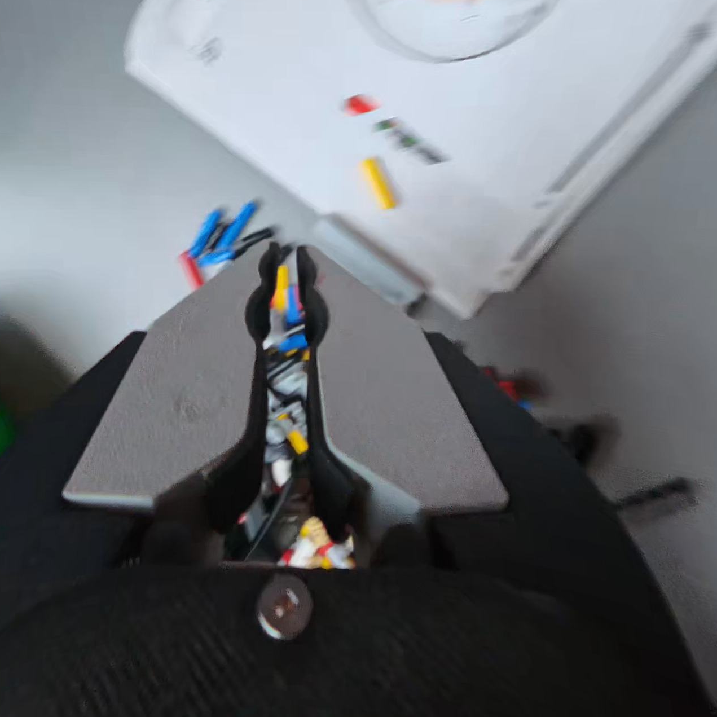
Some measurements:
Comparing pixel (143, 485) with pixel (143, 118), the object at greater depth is pixel (143, 118).
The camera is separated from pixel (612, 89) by 178 mm.
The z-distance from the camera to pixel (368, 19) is 171 mm.
